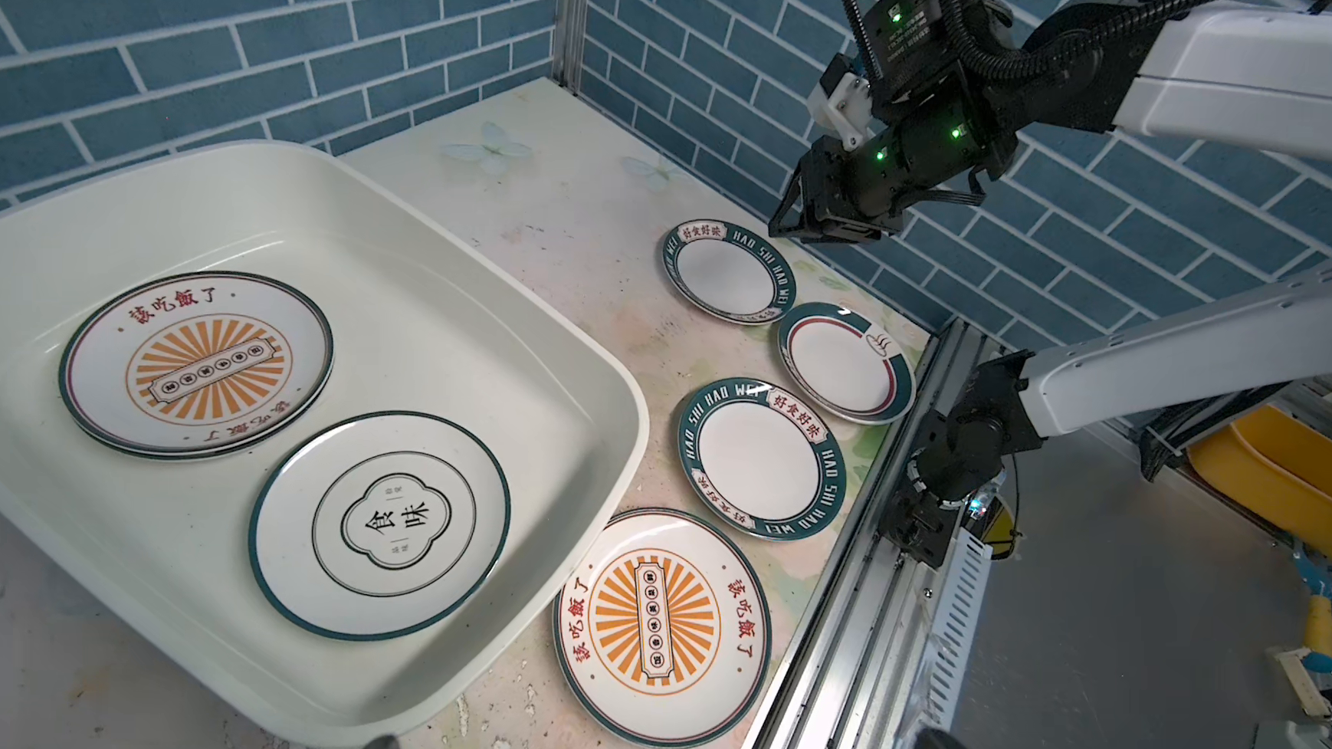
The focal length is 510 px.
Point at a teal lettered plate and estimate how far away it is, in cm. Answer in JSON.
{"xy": [759, 447], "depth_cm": 53.9}
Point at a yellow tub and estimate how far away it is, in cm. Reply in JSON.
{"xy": [1270, 463], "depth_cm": 64.4}
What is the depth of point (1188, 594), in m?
0.605
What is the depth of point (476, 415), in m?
0.473
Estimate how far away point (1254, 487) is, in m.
0.667
